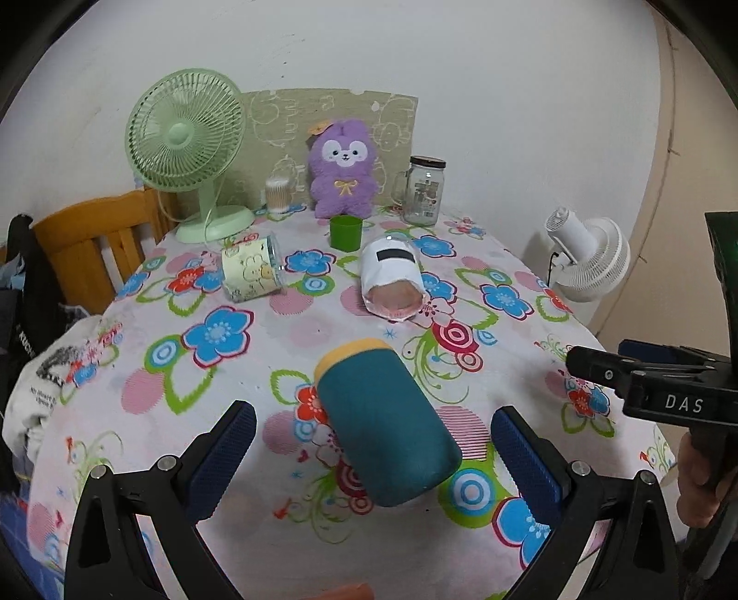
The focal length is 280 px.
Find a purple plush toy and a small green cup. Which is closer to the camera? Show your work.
Purple plush toy: at (342, 157), depth ≈ 49.0 cm
Small green cup: at (344, 225), depth ≈ 40.7 cm
Depths: 40.7 < 49.0
Answer: small green cup
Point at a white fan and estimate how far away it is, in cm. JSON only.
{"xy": [595, 246], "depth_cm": 60.2}
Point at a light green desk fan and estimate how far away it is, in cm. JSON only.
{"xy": [185, 128], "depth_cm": 28.0}
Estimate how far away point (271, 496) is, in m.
0.159
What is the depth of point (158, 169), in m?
0.308
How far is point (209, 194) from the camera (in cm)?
45.1
